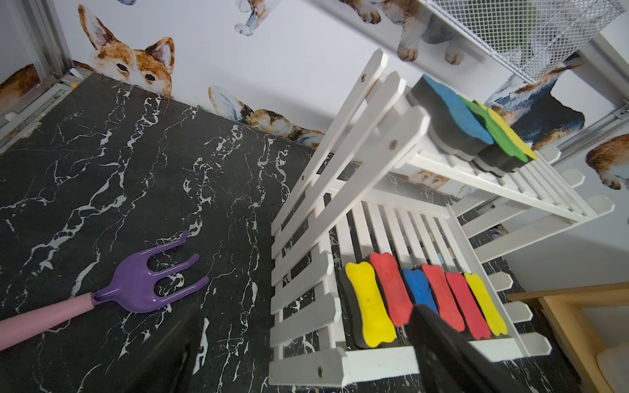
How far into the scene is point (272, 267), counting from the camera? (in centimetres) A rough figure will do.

It's roughly 35 cm from the lens.

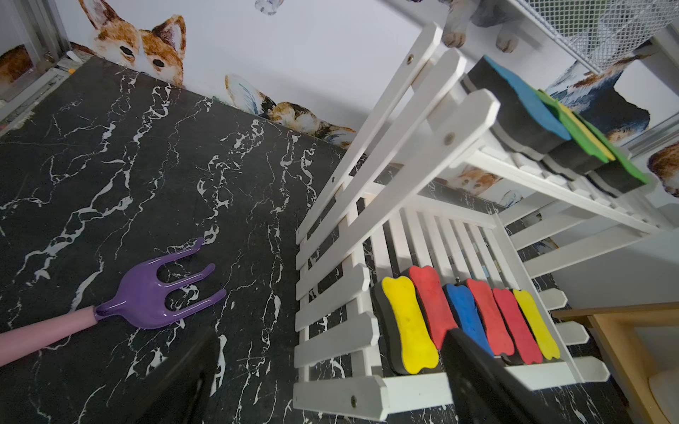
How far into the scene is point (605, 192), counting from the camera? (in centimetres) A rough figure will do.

It's roughly 19 cm from the lens.

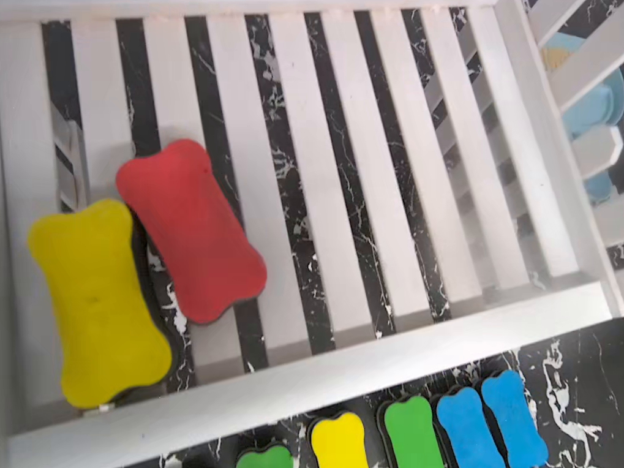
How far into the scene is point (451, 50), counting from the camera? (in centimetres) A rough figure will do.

It's roughly 24 cm from the lens.

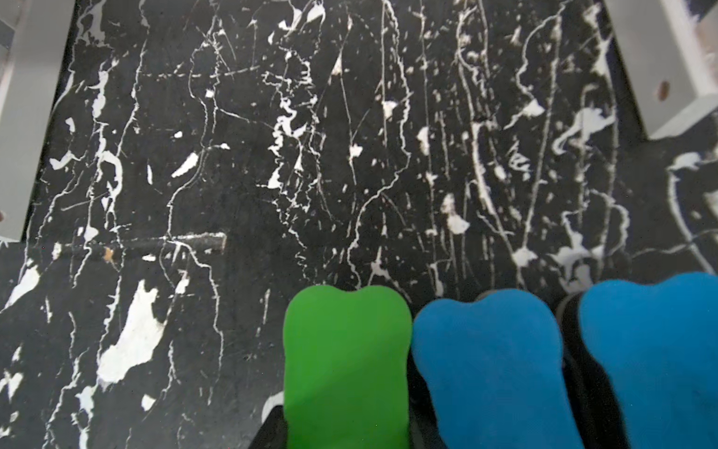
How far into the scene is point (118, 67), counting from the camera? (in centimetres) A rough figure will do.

It's roughly 18 cm from the lens.

